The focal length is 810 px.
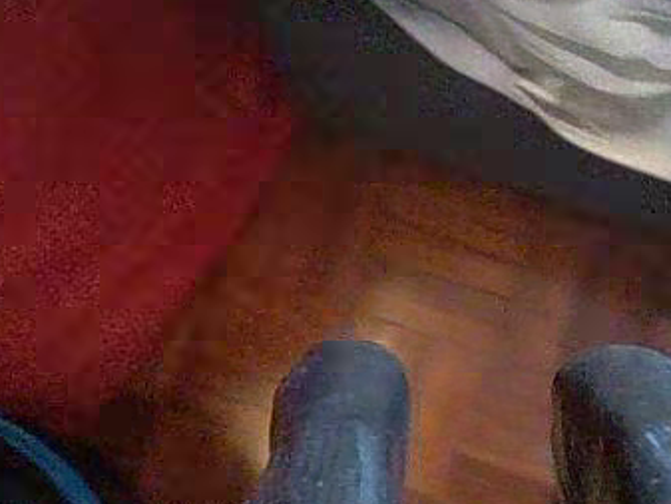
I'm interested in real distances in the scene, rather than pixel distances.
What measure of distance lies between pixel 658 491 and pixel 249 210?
2.074 ft

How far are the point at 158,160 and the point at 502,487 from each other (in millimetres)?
362

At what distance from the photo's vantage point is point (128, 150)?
50.5 centimetres

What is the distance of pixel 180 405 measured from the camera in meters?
0.665

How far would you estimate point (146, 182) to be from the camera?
537 millimetres

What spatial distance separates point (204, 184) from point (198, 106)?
0.070m

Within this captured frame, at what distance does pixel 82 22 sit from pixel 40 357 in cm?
21.7

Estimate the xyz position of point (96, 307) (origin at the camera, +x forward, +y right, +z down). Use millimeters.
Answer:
(557, -160, 40)

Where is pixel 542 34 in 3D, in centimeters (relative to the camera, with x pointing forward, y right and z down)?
(39.6, 10.2, -10.6)

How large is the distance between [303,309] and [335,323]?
0.029 metres

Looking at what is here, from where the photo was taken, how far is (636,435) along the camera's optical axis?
71mm

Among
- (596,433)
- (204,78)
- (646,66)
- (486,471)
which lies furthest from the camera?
(486,471)

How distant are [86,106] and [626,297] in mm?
432

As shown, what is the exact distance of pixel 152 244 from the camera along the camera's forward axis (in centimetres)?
57.8

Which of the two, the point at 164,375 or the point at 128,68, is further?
the point at 164,375

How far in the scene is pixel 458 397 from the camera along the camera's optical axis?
642 millimetres

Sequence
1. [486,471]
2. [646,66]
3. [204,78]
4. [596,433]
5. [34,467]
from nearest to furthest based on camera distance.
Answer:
1. [596,433]
2. [646,66]
3. [34,467]
4. [204,78]
5. [486,471]

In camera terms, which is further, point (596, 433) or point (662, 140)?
point (662, 140)

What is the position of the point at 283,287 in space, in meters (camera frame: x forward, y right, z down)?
(0.676, -0.042, 0.032)

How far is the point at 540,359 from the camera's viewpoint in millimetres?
641

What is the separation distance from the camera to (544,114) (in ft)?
1.553

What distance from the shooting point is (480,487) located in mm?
627
